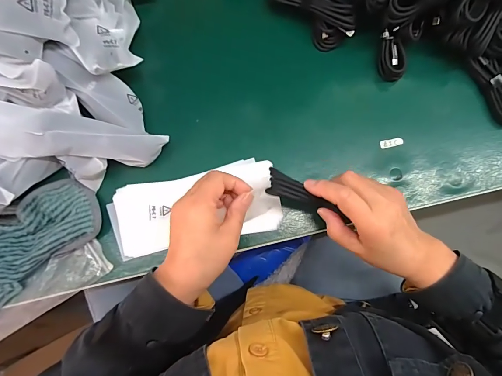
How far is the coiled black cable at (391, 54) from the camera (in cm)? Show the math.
Endpoints: (392, 29), (392, 81)
Real size ≈ 6.5 cm
Size in the image = 81 − 29 = 52 px
Focal length ≈ 320 px
Distance = focal length × real size ÷ size in the image = 320 × 6.5 ÷ 52 = 40.0 cm
